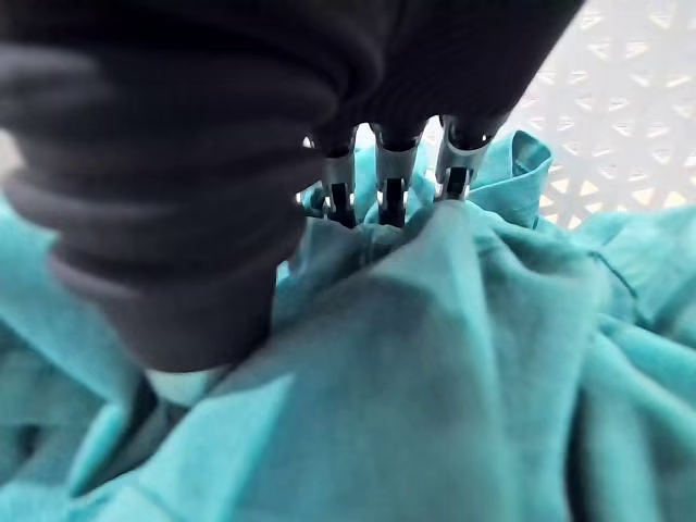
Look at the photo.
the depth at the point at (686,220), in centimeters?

13.5 centimeters

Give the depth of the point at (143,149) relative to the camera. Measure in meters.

0.049 meters

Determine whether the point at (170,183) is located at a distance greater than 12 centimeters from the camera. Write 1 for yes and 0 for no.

0

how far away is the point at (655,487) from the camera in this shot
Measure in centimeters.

8.1 centimeters

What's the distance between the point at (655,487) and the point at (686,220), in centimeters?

11.1 centimeters

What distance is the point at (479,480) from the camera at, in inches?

2.8 inches

